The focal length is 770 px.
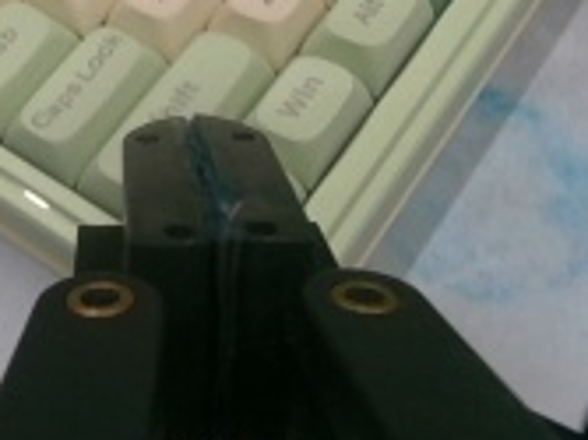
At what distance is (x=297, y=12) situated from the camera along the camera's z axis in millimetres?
150

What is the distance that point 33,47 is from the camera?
0.145m

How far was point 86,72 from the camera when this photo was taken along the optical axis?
0.143 meters

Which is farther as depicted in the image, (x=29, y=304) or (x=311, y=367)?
(x=29, y=304)

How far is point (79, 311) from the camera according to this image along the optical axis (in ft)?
0.244

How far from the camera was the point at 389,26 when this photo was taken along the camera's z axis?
14.9 centimetres

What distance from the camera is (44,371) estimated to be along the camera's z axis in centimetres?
6.5

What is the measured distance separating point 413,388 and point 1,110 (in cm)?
10.6

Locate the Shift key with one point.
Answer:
[177,103]

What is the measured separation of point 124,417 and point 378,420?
0.021 metres

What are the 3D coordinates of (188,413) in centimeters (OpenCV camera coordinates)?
(-1.2, 2.2, 8.8)

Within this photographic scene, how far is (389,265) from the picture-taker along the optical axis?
0.159 meters

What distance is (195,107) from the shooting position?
0.140m

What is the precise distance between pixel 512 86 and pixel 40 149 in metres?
0.103

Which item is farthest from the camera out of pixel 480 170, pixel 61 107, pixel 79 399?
pixel 480 170

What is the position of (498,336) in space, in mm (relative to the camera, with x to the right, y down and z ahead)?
(37, 22, 153)

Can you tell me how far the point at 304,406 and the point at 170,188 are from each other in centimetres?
3.2
